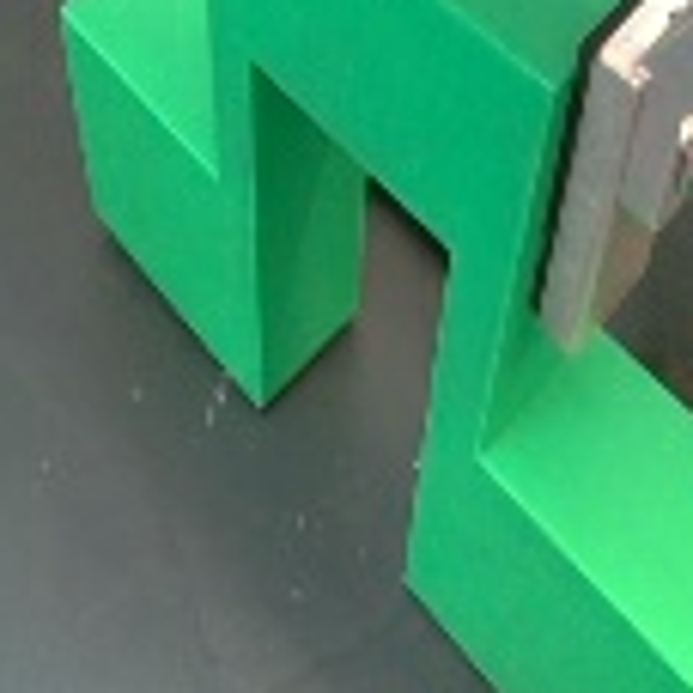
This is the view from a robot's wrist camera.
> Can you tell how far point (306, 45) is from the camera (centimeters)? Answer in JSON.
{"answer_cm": 14.4}
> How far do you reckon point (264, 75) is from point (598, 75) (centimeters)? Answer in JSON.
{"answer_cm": 6.9}
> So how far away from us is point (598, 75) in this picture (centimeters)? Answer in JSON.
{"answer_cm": 11.2}
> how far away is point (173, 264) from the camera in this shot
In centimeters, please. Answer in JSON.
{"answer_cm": 21.1}
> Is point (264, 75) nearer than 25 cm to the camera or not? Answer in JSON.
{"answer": true}
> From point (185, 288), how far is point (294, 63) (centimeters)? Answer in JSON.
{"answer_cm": 6.9}
